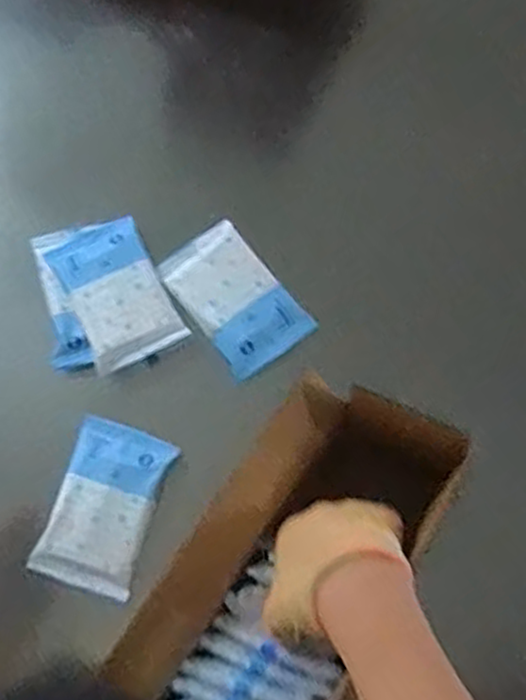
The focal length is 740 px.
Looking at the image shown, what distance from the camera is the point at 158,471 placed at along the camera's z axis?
2.067 feet

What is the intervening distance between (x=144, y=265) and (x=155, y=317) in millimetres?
51

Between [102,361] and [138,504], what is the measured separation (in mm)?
125

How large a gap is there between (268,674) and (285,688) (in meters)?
0.01

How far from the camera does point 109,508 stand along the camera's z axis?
0.62m

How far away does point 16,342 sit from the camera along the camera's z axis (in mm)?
720

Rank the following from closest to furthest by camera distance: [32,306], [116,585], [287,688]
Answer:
[287,688]
[116,585]
[32,306]

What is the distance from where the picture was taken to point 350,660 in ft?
1.32

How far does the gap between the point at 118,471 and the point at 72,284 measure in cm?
17.2

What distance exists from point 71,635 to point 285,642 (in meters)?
0.36

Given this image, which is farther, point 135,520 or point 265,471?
point 135,520

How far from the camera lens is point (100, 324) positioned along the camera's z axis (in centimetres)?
65.5

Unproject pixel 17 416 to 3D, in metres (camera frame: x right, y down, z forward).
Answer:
(-0.251, 0.068, 0.757)

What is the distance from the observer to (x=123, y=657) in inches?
18.68

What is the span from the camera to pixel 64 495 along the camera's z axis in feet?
2.06

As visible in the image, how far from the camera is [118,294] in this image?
0.66 meters

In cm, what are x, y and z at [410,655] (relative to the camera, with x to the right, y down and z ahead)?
(7.5, 15.6, 39.8)

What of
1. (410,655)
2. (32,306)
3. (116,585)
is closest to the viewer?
(410,655)

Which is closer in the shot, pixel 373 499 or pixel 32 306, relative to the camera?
pixel 373 499

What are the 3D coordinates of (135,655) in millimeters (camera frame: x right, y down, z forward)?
(-80, 190, 476)

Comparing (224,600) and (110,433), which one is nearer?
(224,600)

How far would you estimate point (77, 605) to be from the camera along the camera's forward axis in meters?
0.79

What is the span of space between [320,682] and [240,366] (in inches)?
10.42
